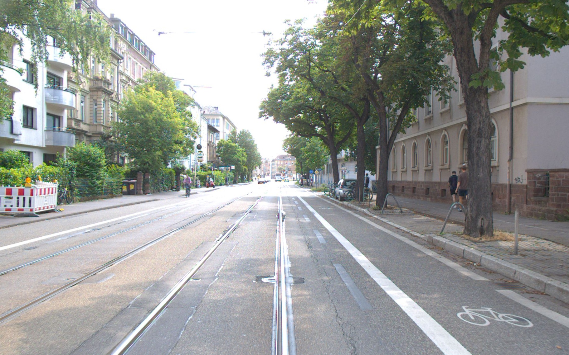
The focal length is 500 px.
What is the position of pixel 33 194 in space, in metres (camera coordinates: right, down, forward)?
(-9.30, 0.60, 18.83)

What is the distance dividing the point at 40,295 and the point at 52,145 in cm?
3439

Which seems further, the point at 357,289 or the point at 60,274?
the point at 60,274

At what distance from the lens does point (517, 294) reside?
7.14m

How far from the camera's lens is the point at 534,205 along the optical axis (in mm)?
17642

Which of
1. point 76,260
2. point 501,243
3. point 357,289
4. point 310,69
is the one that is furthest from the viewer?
point 310,69

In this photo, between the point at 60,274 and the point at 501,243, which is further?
the point at 501,243

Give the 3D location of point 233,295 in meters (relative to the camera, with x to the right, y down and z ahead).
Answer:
(-0.68, 1.49, 6.73)

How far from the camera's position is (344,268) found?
28.2ft

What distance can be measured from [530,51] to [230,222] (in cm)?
1058

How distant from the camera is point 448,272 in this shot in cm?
869

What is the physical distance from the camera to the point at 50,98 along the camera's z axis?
3611 centimetres

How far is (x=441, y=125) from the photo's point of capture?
27956 mm

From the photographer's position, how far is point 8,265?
28.9ft

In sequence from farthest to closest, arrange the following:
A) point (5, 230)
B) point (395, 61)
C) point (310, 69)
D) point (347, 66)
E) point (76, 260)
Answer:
1. point (310, 69)
2. point (347, 66)
3. point (395, 61)
4. point (5, 230)
5. point (76, 260)

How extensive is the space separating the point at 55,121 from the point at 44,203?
68.9ft

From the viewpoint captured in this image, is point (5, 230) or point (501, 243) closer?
point (501, 243)

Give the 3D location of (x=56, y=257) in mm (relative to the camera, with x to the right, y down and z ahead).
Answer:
(-4367, 1463, 9742)

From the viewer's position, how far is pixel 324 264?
29.6ft

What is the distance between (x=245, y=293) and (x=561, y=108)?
1612 cm

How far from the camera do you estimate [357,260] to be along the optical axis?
952cm

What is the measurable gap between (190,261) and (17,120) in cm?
2569

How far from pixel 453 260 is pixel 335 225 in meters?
6.85
